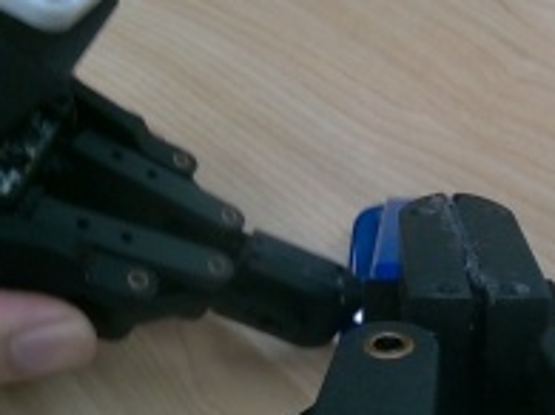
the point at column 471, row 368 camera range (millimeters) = 74
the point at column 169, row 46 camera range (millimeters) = 325
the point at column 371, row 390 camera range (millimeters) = 60
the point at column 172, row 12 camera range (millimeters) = 345
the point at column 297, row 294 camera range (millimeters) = 176
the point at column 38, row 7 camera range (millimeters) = 110
